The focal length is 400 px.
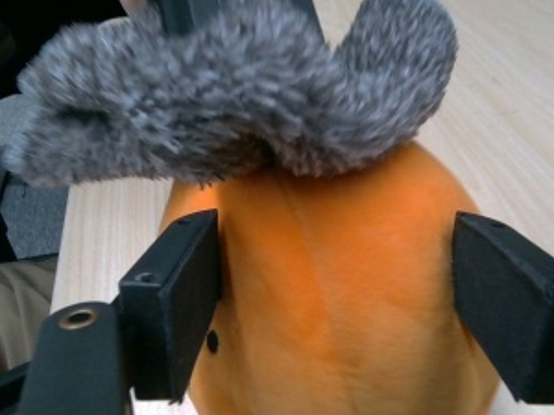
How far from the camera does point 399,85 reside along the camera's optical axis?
0.108 m

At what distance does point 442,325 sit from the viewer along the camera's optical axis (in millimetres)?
86

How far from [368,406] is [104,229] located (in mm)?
207

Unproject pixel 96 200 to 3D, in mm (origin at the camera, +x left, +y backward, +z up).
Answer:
(115, -263, 5)

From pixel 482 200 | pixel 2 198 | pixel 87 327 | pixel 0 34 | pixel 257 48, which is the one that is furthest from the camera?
pixel 2 198

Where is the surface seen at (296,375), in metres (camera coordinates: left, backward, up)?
(-0.005, -0.094, -0.040)

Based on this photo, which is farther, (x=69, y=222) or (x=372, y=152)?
(x=69, y=222)

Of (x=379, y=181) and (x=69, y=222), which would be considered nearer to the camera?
(x=379, y=181)

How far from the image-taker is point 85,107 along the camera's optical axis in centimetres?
11.2

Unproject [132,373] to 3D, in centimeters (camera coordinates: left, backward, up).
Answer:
(2.4, -6.7, -2.8)

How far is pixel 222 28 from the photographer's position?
3.58 inches

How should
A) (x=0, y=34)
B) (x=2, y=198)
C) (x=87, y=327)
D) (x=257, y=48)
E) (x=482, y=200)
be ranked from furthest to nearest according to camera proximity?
(x=2, y=198) → (x=0, y=34) → (x=482, y=200) → (x=257, y=48) → (x=87, y=327)

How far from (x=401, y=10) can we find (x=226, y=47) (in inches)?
2.15

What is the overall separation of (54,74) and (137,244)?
14.2cm

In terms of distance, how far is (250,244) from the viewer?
91 mm

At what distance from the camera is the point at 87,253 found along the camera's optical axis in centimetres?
23.5

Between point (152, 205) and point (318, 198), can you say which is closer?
point (318, 198)

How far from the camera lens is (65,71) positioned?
0.351 feet

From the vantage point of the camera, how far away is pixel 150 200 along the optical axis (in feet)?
0.854

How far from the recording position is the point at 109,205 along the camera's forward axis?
0.259 m

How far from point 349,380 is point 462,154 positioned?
0.786 ft

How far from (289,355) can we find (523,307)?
4.7 centimetres

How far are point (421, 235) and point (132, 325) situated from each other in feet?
0.207
